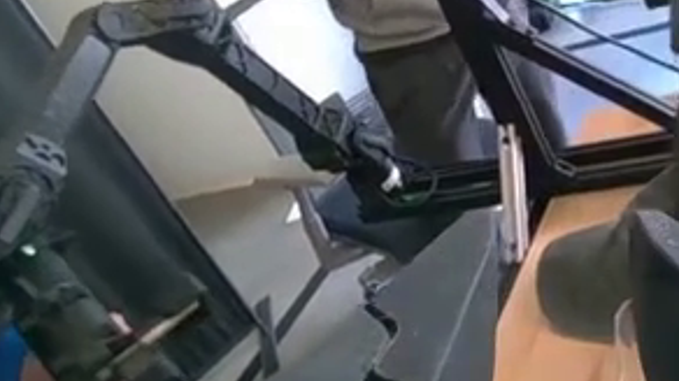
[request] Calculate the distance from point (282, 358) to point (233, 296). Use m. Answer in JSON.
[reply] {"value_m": 0.31}
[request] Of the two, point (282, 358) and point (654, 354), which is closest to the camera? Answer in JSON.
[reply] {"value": "point (654, 354)"}
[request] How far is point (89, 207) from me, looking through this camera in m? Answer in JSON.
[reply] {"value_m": 2.43}
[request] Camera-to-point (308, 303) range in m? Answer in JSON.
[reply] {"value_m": 2.83}
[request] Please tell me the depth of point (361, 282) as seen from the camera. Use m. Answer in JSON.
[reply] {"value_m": 2.73}
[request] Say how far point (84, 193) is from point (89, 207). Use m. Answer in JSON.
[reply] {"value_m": 0.05}
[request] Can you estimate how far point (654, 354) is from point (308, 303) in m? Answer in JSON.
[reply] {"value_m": 2.77}
